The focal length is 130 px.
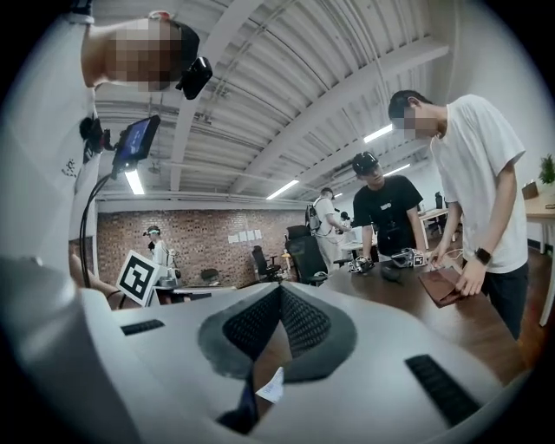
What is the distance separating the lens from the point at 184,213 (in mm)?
2976

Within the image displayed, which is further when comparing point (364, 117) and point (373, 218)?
point (364, 117)

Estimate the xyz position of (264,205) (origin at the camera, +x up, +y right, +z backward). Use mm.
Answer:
(456, -533, -4770)

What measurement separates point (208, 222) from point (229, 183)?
1262mm

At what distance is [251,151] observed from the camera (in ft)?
8.330

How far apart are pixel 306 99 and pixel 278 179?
2582mm

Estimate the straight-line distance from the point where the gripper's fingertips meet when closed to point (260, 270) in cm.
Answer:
362.7

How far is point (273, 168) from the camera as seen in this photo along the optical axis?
3.379 meters

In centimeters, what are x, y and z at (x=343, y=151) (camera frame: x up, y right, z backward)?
(167.9, 165.8, -290.8)

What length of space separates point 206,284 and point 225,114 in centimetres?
360.9

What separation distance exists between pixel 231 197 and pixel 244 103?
2504mm

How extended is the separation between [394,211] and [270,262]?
3.807m

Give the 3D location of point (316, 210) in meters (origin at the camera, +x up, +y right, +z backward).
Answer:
(0.110, 0.583, -1.974)

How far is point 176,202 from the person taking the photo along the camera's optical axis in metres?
2.844

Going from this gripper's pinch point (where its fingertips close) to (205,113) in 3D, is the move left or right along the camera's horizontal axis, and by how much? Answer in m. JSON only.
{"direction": "left", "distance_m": 1.044}

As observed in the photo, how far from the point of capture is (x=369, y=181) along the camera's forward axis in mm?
746

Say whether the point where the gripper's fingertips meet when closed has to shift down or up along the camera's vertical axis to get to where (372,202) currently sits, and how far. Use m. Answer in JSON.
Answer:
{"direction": "up", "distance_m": 0.162}

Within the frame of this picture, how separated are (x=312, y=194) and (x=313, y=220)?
3648 millimetres

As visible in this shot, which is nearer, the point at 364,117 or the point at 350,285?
the point at 350,285

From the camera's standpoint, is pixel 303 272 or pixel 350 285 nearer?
pixel 350 285

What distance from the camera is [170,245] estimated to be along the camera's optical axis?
2550mm

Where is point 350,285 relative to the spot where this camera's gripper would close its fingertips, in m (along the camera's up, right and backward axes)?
(-0.340, 0.422, -0.537)

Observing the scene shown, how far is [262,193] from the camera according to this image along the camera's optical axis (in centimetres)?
473.8

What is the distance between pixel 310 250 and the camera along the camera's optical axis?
1.562 m

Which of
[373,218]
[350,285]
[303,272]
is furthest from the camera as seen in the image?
[303,272]

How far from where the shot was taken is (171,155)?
6.293 feet

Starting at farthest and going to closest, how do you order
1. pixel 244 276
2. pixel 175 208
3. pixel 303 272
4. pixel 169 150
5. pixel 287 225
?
1. pixel 287 225
2. pixel 244 276
3. pixel 175 208
4. pixel 169 150
5. pixel 303 272
